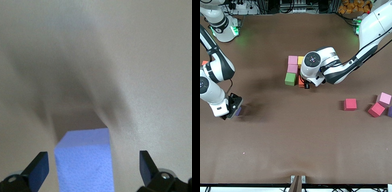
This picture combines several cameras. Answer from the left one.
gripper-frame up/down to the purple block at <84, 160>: Down by 0.3 cm.
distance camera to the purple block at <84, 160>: 15.4 cm.
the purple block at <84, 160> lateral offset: Left by 1.0 cm.
